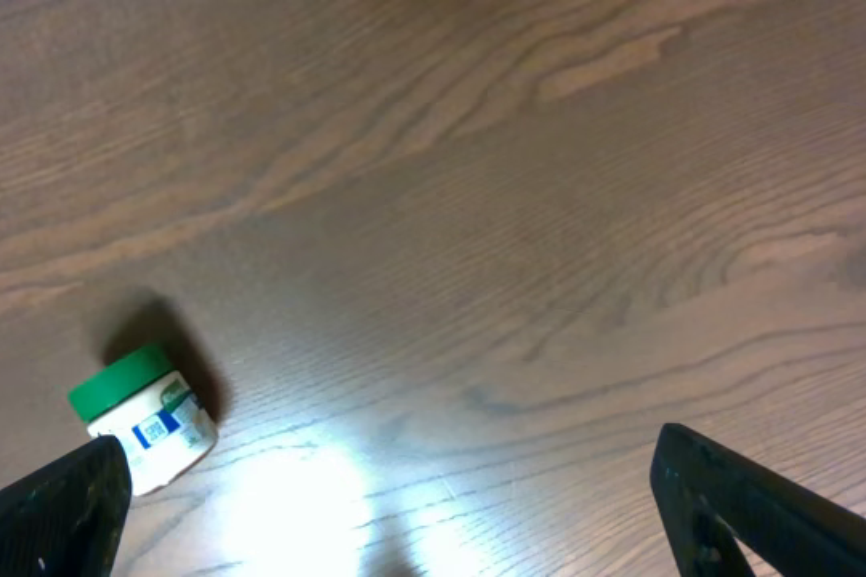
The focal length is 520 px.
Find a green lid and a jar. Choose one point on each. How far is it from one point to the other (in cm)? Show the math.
Green lid: pixel (140, 367), depth ≈ 33.8 cm
Jar: pixel (137, 406), depth ≈ 32.3 cm
Offset across the image ≈ 2.2 cm
Depth offset = 33.8 - 32.3 = 1.5 cm
Total distance = sqrt(offset across the image^2 + depth offset^2) = sqrt(2.2^2 + 1.5^2) = 2.7 cm
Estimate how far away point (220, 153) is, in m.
0.382
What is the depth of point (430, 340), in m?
0.396
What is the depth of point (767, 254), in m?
0.403
